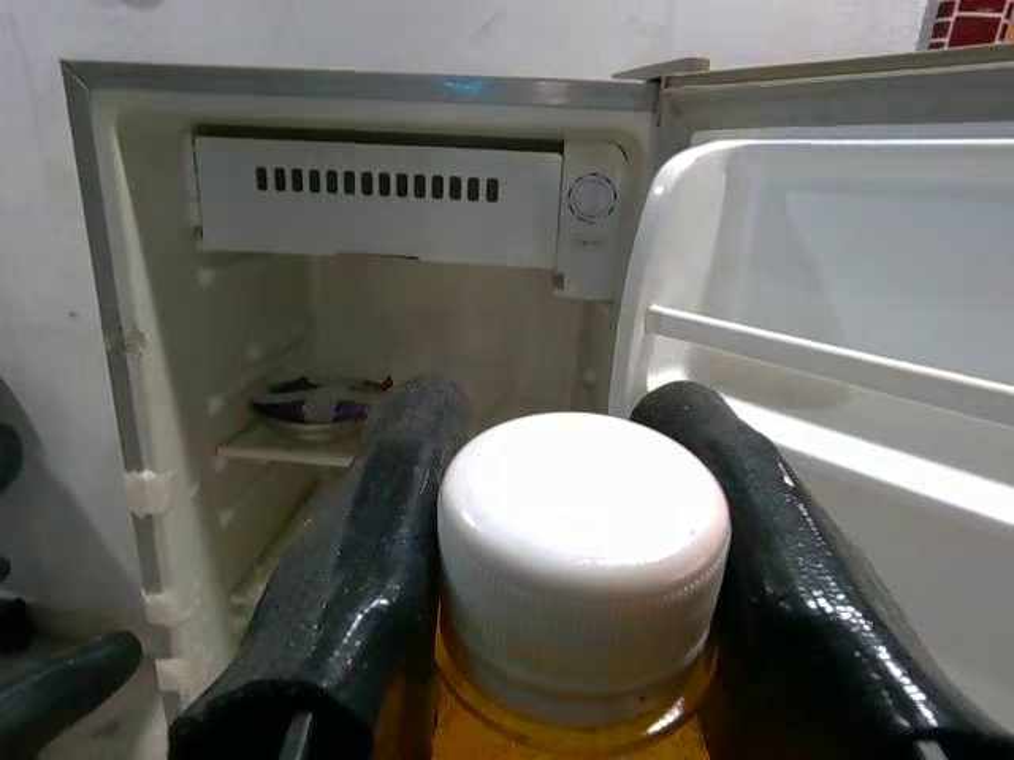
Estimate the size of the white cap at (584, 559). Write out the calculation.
Actual span ≈ 3.2 cm
Endpoints: (584, 414), (584, 725)
Apparent span = 725 - 414 = 311 px
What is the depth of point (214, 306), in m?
0.581
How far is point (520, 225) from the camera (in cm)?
52.9
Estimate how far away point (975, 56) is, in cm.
28.2
